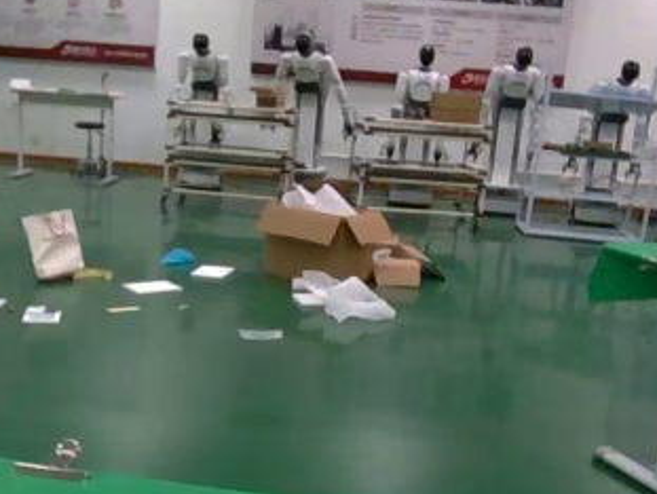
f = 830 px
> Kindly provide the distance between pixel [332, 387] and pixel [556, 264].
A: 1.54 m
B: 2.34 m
B: 2.34 m
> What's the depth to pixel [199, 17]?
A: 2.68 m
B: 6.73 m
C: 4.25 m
B: 6.73 m
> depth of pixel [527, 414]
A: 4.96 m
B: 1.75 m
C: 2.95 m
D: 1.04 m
C: 2.95 m
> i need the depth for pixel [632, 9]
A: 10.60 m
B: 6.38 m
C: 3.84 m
B: 6.38 m
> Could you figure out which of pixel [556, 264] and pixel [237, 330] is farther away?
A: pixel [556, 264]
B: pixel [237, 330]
A: pixel [556, 264]
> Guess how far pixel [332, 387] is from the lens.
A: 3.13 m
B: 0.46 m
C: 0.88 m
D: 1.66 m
A: 3.13 m
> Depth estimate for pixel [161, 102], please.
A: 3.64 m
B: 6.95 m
B: 6.95 m
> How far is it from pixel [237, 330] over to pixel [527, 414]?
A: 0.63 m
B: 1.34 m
B: 1.34 m
